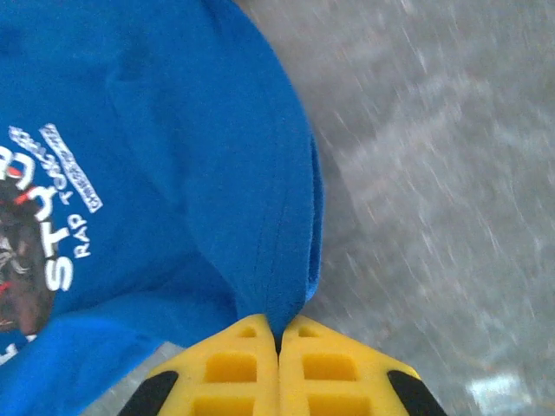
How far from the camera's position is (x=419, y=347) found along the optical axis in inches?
7.95

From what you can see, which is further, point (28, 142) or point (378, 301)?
point (28, 142)

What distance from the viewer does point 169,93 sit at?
244mm

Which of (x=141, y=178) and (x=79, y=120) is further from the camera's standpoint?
(x=79, y=120)

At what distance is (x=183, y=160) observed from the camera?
0.23 meters

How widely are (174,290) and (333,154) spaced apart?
141mm

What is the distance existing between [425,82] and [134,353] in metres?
0.27

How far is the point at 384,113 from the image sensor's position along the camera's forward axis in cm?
21.9

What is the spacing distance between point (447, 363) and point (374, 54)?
0.20m

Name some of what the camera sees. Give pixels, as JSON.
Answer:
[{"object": "hem", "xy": [299, 225]}]

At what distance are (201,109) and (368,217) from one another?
0.445 ft

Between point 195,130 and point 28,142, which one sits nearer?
point 195,130

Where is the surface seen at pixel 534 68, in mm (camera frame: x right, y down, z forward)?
(149, -81, 197)

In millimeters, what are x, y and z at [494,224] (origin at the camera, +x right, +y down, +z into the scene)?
(125, 11, 196)

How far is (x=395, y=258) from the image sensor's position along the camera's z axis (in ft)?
0.69

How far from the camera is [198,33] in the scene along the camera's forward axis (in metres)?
0.24

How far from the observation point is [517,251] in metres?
0.19

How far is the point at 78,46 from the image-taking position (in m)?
0.27
